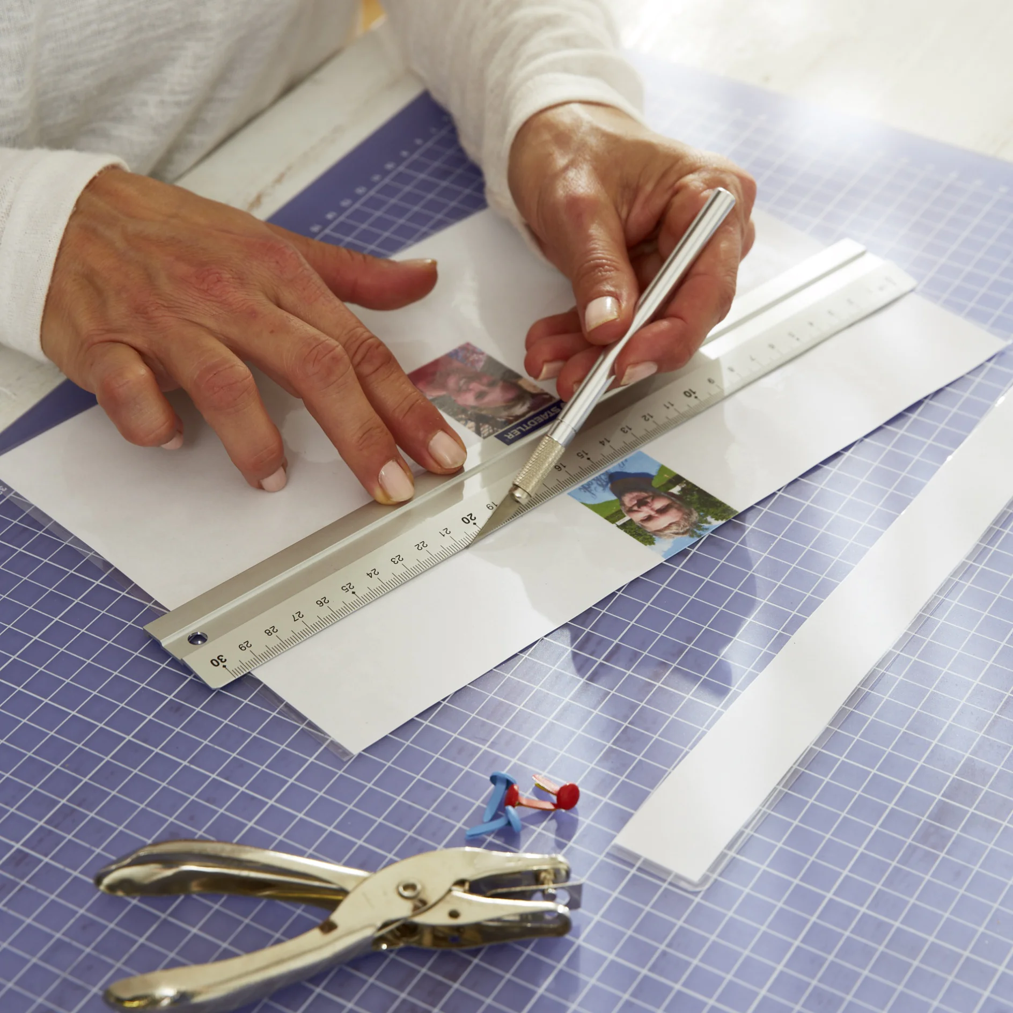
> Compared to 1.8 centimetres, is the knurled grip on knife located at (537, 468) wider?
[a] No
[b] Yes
a
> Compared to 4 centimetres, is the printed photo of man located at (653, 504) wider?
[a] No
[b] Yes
a
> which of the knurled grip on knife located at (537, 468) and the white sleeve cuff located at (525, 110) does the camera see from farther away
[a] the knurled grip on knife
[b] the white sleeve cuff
b
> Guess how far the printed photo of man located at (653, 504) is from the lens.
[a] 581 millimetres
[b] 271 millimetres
a
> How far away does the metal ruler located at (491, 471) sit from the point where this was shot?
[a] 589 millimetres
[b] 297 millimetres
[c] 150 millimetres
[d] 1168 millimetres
a
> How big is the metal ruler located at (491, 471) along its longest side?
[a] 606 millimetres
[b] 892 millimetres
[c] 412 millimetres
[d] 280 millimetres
d
